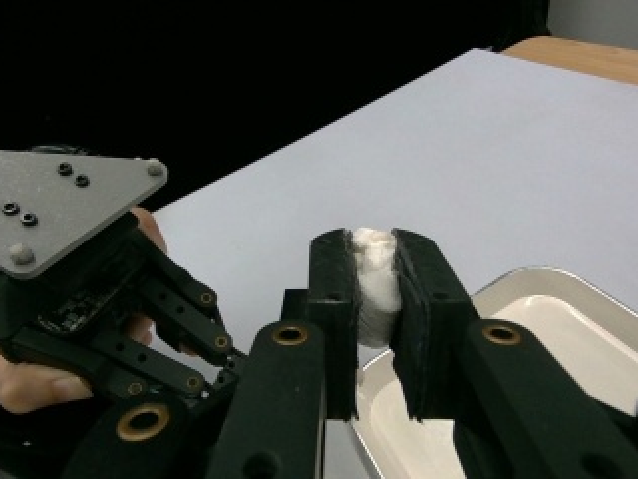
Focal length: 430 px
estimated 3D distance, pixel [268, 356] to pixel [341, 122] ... 49.1cm.
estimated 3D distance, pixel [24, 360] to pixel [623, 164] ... 39.2cm.
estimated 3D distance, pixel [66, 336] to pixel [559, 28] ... 163.0cm.
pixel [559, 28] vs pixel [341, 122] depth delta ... 82.8cm.
